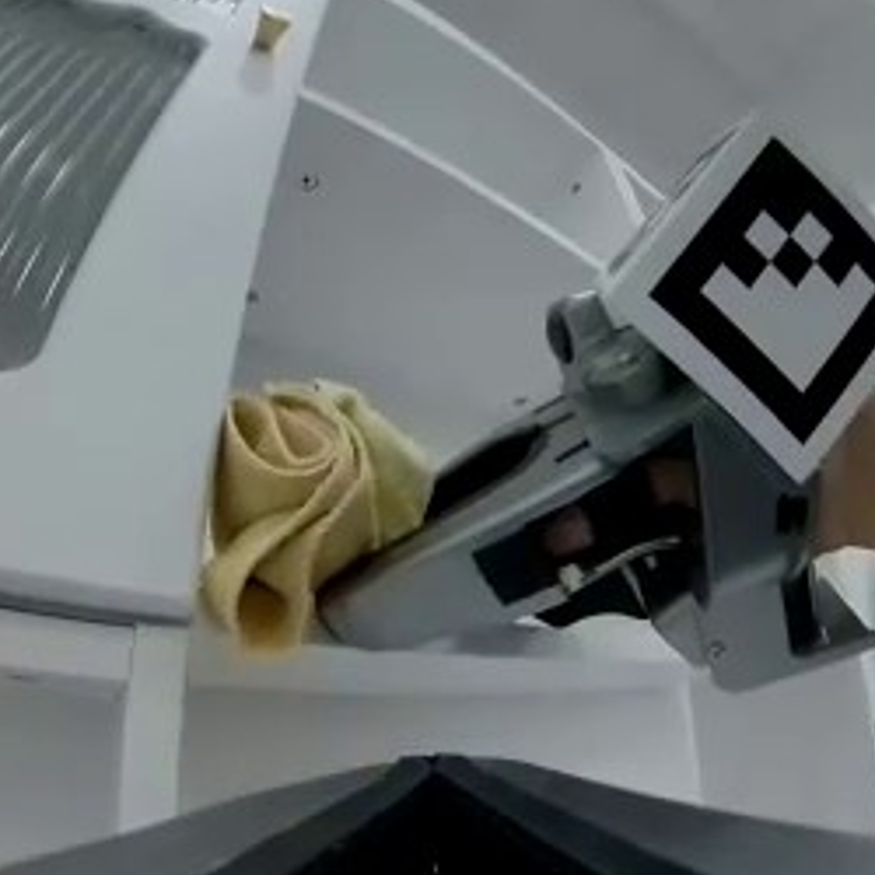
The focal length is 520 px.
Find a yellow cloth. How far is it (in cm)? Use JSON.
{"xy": [316, 481], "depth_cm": 14.8}
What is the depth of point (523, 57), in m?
2.711
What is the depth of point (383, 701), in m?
0.431
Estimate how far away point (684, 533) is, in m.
0.136
